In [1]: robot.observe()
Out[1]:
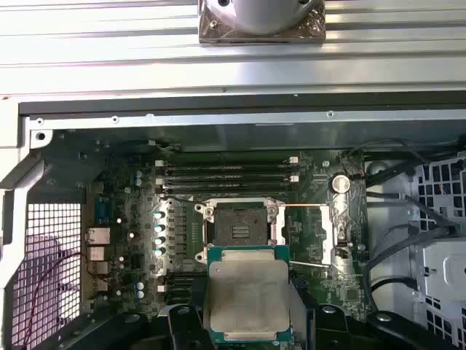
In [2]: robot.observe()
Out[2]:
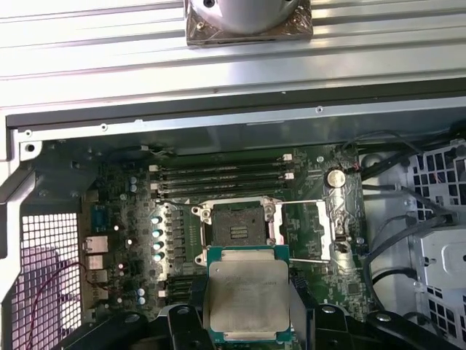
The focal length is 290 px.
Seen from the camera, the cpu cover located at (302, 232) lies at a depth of 32.3 centimeters.
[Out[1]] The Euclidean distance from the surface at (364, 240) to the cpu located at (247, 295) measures 21.5 centimeters.
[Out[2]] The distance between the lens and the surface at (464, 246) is 23.9 centimeters.
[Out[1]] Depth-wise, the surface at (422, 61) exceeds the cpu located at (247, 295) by 19.5 centimeters.
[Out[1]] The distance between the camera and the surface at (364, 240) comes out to 32.1 centimeters.
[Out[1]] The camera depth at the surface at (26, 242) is 20.1 centimeters.
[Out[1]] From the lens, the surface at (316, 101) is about 18.3 centimeters away.
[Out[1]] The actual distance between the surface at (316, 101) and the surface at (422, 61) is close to 26.7 centimeters.
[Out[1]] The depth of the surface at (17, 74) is 35.5 centimeters.
